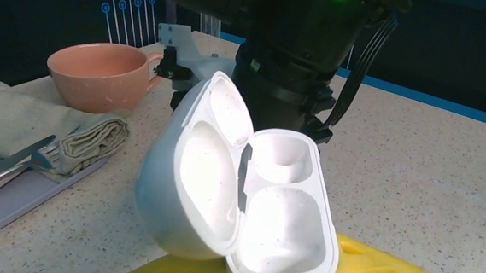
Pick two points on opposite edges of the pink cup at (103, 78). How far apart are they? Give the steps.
True size ≈ 14.3 cm
Endpoints: (53, 78), (161, 78)
Size in the image = 161 − 53 = 108 px
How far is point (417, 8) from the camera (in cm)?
62.1
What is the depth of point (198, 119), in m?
0.07
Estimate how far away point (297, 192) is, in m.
0.07
